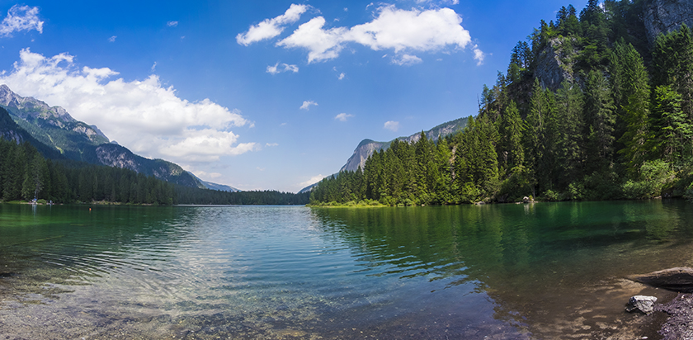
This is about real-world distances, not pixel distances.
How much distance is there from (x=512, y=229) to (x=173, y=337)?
3168 cm

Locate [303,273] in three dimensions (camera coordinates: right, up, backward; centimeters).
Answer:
(-230, -528, -1806)

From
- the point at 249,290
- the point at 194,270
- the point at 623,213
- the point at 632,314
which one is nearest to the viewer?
the point at 632,314

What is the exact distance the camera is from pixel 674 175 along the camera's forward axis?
61.9 metres

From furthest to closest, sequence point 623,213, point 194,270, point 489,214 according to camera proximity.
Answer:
point 489,214
point 623,213
point 194,270

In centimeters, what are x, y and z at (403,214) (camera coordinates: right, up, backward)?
(1007, -830, -6692)

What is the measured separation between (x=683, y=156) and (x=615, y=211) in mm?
28093

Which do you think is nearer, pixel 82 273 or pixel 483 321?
pixel 483 321

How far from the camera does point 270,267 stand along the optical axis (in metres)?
19.7

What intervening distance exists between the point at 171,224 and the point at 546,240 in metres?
46.7

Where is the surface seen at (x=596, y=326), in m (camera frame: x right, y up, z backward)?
(6.46, -4.11, -9.94)

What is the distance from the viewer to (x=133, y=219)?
58432 mm

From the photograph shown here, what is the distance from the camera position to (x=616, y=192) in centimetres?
7442

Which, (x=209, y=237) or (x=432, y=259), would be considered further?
(x=209, y=237)

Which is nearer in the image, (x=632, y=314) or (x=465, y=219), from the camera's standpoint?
(x=632, y=314)

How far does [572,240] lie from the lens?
2482cm

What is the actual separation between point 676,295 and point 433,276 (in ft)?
25.5

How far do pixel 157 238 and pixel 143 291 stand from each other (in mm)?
20906

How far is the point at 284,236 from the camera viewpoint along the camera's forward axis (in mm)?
36137

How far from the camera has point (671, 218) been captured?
32.7 metres

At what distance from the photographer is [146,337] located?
28.8 ft

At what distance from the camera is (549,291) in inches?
531

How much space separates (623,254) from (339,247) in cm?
1642
